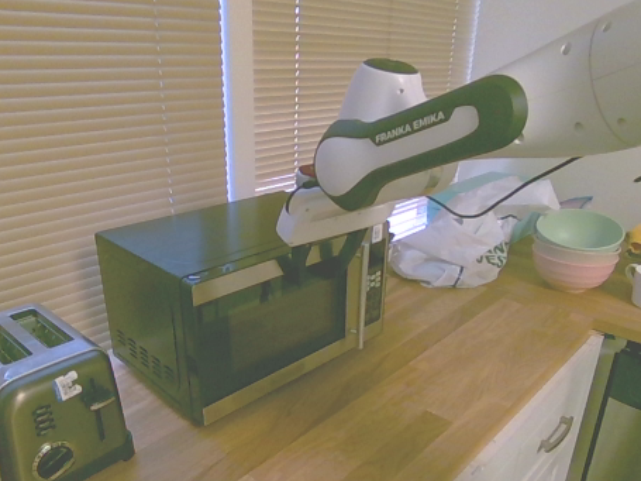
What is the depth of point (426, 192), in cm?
65.6
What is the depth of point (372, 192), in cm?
59.3
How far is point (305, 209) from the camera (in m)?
0.743
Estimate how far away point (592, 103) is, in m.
0.432
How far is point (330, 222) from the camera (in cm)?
79.3
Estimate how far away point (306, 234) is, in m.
0.783
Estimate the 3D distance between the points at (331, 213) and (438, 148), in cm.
28.9
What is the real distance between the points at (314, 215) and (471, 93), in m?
0.321
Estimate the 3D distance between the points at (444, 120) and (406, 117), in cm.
4.3
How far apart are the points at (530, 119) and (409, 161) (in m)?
0.114
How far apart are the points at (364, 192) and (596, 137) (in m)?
0.222
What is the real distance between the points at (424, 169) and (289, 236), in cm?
26.6
